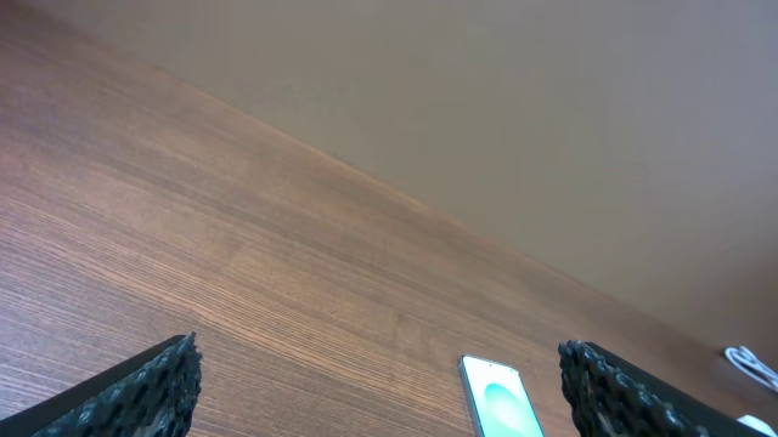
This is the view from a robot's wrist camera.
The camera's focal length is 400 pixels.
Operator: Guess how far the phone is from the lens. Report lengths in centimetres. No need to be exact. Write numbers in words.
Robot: Thirty-five centimetres
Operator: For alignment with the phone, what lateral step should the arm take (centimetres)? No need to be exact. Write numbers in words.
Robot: Ten centimetres right
